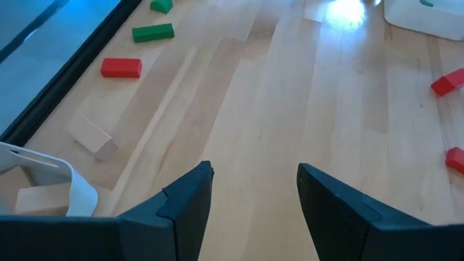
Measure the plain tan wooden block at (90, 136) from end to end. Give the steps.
Actual size ≈ 7.0 cm
Opposite edges: (72, 121), (111, 154)
Size in the image = √((111 − 72)² + (154 − 121)²) = 51 px
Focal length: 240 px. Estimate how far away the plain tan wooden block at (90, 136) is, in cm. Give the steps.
Distance from the camera = focal length × actual size / size in the image = 240 × 7.0 / 51 = 32.9 cm
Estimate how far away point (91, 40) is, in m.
0.414
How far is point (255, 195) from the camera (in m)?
0.325
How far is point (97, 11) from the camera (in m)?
1.741
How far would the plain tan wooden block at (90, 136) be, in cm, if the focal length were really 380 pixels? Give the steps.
Distance from the camera = focal length × actual size / size in the image = 380 × 7.0 / 51 = 52.2 cm
